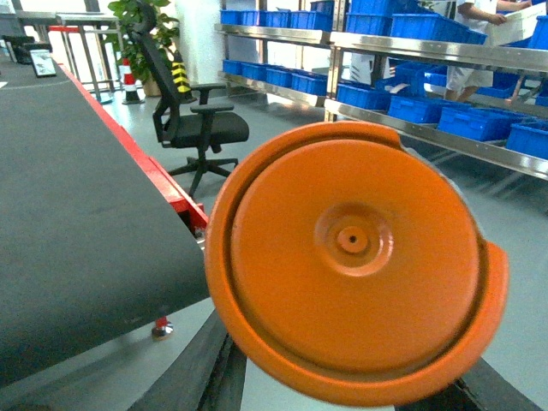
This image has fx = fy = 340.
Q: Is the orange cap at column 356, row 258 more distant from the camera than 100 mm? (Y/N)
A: N.
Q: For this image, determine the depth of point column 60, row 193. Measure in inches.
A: Around 24.1 in.
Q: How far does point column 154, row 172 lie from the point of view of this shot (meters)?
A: Around 0.702 m.
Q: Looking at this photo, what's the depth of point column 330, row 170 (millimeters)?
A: Around 64 mm.
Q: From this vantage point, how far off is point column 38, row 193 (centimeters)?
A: Around 61.0 cm.
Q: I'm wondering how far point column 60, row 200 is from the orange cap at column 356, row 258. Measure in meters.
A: Around 0.652 m.
